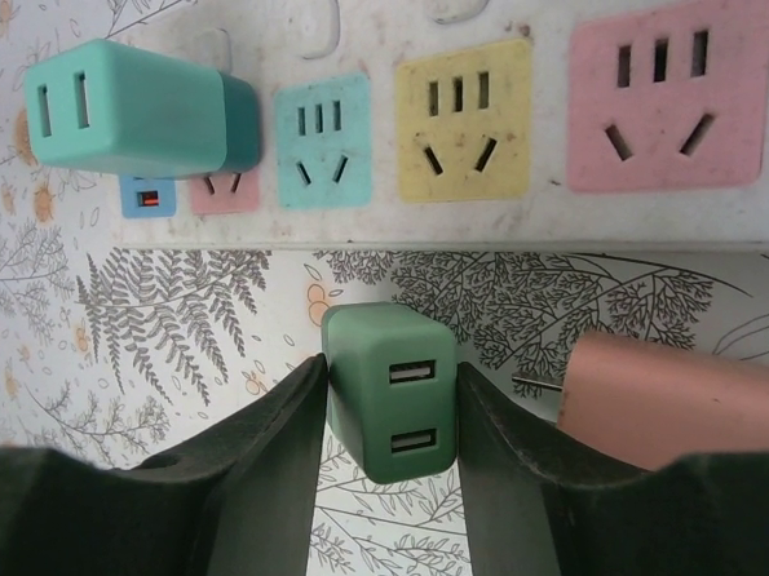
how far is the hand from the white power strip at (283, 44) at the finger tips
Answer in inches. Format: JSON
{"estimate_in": 3.9}
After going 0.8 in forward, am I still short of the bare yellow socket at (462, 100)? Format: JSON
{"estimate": true}
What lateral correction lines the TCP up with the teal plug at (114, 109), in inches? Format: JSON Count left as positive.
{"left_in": 2.4}
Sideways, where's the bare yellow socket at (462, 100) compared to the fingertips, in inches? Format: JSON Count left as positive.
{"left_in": -0.7}
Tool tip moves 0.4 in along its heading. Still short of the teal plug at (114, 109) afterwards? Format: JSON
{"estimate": true}
